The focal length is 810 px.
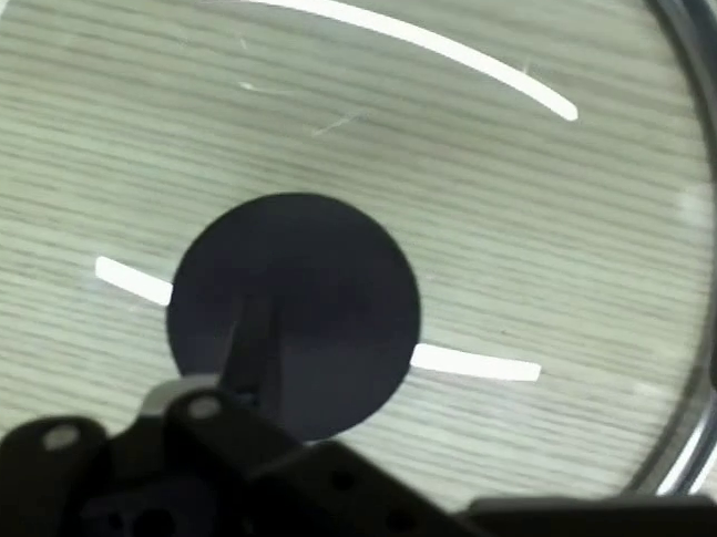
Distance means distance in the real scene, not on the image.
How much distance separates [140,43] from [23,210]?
62 mm

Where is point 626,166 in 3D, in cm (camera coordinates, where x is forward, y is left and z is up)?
(24.9, -8.2, 3.1)

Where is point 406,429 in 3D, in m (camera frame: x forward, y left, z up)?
(0.261, -0.015, -0.051)

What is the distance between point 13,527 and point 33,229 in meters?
0.169

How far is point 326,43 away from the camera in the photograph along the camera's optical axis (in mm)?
238

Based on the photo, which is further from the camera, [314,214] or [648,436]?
[648,436]

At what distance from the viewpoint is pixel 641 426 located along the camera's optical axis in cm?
26.5

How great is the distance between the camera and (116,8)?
23.3 cm

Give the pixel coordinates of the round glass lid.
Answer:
(465, 243)

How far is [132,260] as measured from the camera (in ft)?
0.812

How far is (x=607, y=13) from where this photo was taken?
0.788 feet

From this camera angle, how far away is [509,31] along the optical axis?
0.240 meters

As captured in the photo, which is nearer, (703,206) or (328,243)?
(328,243)

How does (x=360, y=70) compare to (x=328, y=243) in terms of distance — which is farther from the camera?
(x=360, y=70)

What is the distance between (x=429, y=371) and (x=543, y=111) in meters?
0.088

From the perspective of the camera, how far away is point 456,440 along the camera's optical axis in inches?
10.36

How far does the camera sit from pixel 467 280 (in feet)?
0.832
